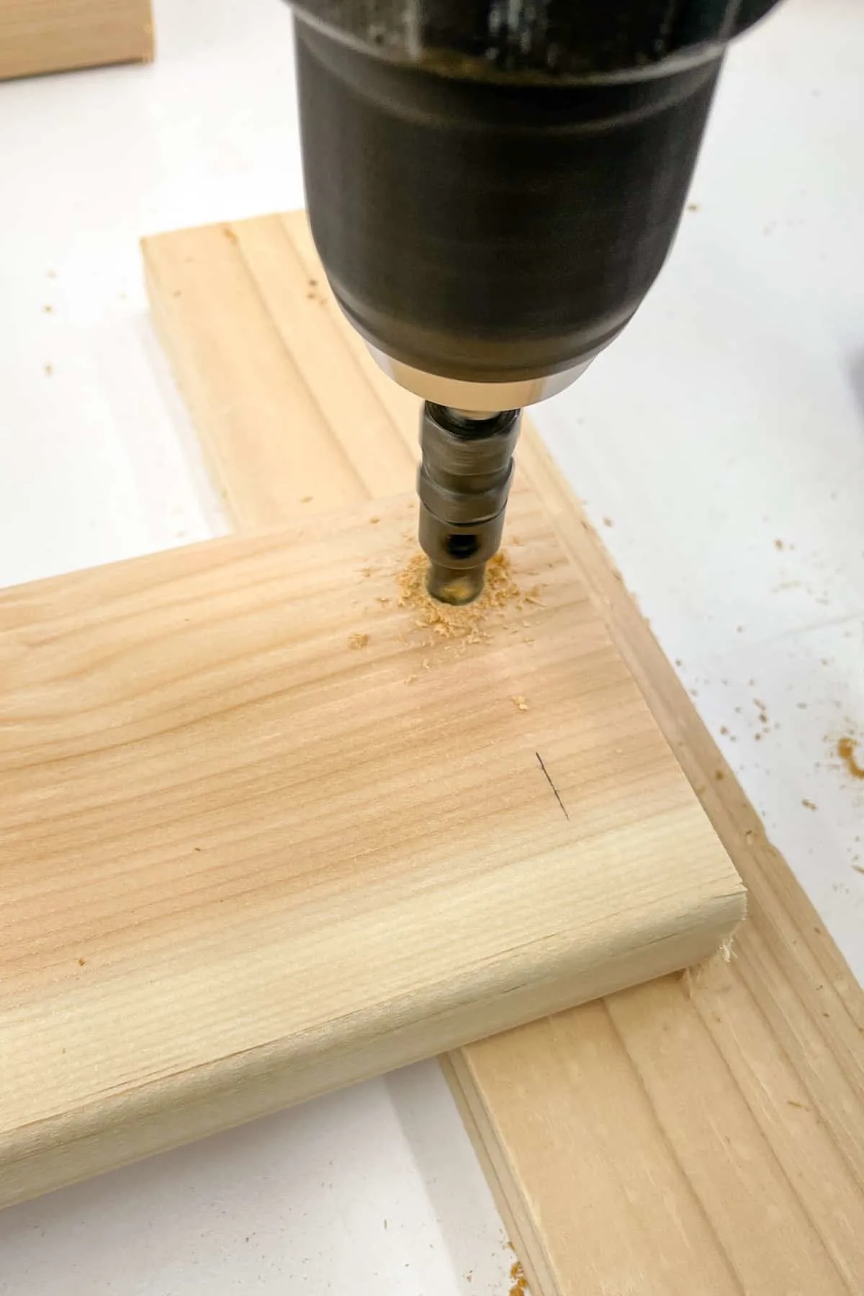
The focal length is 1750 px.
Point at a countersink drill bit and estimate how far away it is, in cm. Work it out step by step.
Pixel: (464, 495)
Edges: (453, 602), (471, 412)
Apparent size = √((471 - 453)² + (602 - 412)²) = 191 px
Actual size ≈ 2.4 cm
Distance from the camera = focal length · actual size / apparent size = 1750 · 2.4 / 191 = 22.0 cm
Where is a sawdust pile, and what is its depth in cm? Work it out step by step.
Pixel: (464, 615)
Edges: (398, 602), (538, 599)
Apparent size = √((538 - 398)² + (602 - 599)²) = 140 px
Actual size ≈ 2.1 cm
Distance from the camera = focal length · actual size / apparent size = 1750 · 2.1 / 140 = 26.2 cm
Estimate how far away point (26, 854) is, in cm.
23.4
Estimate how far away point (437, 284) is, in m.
0.180
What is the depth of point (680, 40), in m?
0.158
